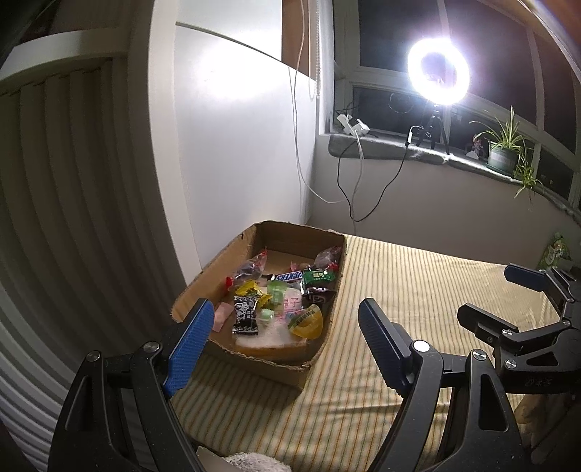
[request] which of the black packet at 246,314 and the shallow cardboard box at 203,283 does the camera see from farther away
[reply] shallow cardboard box
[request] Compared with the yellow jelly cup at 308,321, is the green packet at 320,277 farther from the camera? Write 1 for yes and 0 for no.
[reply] 1
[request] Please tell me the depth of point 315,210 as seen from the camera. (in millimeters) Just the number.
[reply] 859
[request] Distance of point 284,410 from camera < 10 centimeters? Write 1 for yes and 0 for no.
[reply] 0
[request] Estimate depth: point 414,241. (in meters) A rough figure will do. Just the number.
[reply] 0.76
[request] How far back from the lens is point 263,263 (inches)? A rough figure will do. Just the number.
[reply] 13
